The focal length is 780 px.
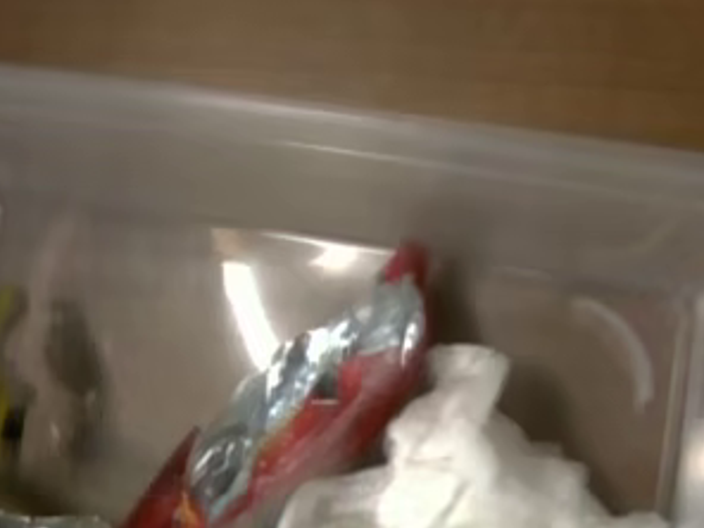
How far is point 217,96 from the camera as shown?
11.06 inches

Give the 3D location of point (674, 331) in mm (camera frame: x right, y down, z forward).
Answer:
(99, 21, 224)

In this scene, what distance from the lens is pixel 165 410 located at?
10.95 inches

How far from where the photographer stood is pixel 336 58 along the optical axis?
0.923ft

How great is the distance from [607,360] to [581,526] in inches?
2.17

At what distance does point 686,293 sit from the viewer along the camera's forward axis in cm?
22.4

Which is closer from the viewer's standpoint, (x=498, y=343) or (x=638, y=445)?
(x=638, y=445)

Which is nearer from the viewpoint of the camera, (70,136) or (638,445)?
(638,445)

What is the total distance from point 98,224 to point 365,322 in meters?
0.131

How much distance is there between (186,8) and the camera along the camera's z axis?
30.6 centimetres

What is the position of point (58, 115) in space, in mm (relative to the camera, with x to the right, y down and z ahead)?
(-90, -46, 262)

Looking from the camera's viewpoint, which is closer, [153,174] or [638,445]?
[638,445]

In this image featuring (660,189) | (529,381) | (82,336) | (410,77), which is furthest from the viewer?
(82,336)

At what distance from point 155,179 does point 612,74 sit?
0.160 meters

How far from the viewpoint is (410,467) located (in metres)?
0.205

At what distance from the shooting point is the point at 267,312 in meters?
0.272

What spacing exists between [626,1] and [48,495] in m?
0.263

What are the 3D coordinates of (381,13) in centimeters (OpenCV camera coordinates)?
(1.1, -8.8, 28.0)

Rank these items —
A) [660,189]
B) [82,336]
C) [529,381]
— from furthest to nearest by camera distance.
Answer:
[82,336] > [529,381] > [660,189]

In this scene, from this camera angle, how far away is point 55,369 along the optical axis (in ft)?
0.970

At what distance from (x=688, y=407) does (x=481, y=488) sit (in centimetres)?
7.3

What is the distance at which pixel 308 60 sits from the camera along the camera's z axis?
0.935 feet

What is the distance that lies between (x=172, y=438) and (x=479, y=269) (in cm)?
12.1
